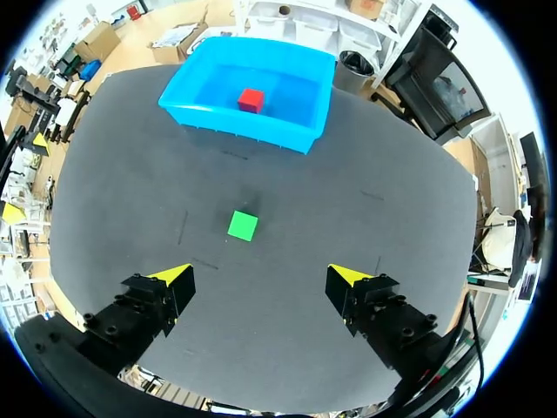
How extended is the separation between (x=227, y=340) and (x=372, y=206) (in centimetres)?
30.3

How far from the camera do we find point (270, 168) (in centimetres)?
25.4

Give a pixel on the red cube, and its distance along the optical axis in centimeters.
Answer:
(251, 99), 23.4 centimeters

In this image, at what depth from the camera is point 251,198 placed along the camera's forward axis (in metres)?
0.249

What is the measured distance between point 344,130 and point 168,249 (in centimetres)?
32.9

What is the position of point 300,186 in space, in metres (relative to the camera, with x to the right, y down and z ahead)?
(0.045, -0.023, 0.250)

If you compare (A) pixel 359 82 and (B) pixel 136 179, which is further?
(A) pixel 359 82

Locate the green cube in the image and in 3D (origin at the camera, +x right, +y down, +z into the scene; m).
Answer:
[243,225], at (-0.029, 0.027, 0.217)

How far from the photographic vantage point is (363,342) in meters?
0.216

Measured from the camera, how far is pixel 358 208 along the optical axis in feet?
0.806

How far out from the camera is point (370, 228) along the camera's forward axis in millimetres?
242

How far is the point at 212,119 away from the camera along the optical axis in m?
0.225

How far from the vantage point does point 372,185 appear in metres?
0.250

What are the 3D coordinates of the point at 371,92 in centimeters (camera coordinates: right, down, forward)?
(79.3, -85.0, 106.3)

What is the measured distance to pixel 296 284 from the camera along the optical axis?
23.4 cm

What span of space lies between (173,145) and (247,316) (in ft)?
0.936

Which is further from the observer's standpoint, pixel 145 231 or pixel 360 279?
pixel 145 231

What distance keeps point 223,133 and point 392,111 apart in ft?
4.282

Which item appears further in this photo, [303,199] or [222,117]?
[303,199]

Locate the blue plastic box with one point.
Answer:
[287, 135]
